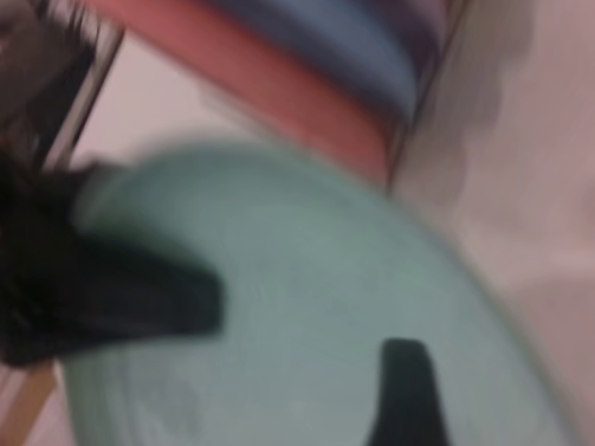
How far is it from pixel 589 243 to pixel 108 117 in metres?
0.65

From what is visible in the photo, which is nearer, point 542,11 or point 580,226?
point 580,226

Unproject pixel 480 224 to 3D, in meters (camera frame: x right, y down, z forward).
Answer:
(0.096, 0.001, 0.379)

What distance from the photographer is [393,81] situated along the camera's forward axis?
1.302 ft

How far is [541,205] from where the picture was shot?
35.4 cm

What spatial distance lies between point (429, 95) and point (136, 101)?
44.9 cm

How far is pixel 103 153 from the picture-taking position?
827 millimetres

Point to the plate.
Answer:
(303, 370)

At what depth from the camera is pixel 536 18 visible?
15.43 inches

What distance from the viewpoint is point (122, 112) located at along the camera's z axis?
0.82 m

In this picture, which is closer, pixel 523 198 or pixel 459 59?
pixel 523 198

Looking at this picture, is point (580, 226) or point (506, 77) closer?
point (580, 226)

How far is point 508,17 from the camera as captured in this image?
16.05 inches

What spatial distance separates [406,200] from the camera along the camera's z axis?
16.73 inches

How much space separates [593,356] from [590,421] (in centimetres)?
2.7

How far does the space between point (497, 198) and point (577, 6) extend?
0.349 feet

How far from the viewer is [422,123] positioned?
43.4cm

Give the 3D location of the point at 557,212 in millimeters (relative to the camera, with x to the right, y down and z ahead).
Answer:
(123, -5, 346)
